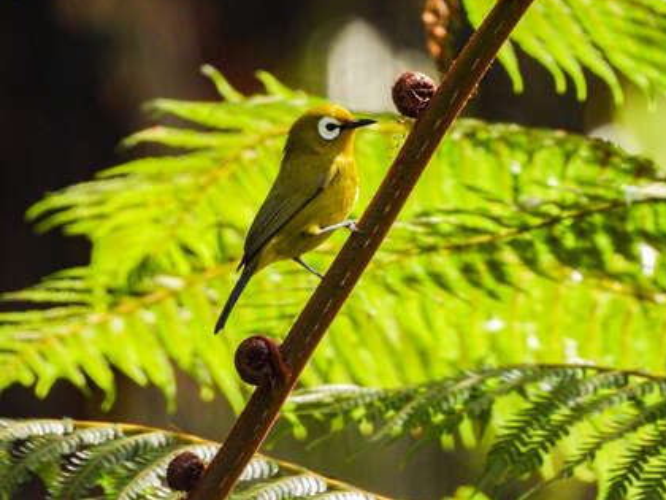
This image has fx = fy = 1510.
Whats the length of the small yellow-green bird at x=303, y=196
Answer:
Probably 10.3 cm.
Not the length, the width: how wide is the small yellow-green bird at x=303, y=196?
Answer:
My estimate is 3.8 cm.
